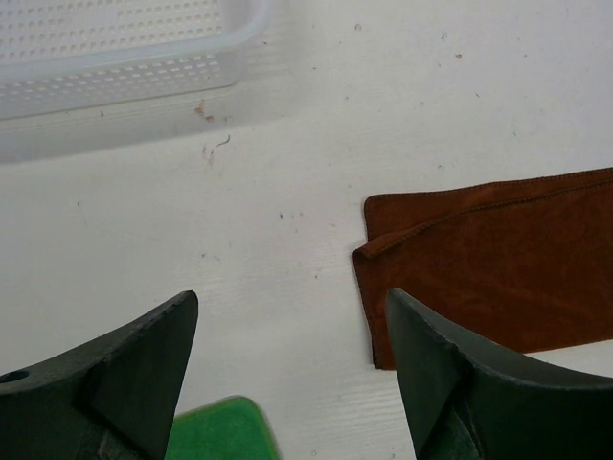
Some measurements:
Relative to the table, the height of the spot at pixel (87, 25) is 0 millimeters.
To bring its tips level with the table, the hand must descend 181 millimeters.
